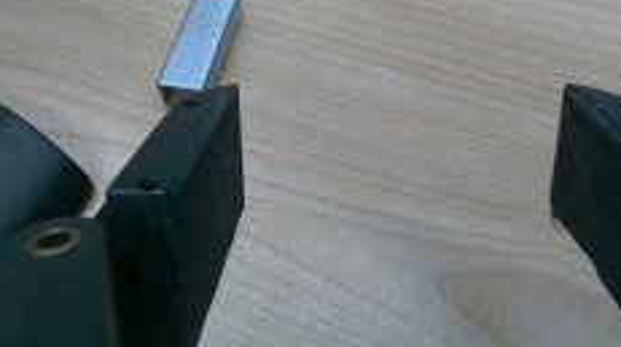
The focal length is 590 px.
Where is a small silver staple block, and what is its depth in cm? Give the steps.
Location: (197, 57)
Edges: (178, 40), (225, 60)
Size in pixels = √((225 - 178)² + (60 - 40)²) = 51 px
Actual size ≈ 1.4 cm
Distance from the camera = focal length · actual size / size in pixels = 590 · 1.4 / 51 = 16.2 cm
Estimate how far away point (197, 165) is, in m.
0.08
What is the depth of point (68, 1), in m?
0.18
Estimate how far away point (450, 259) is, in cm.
13.6
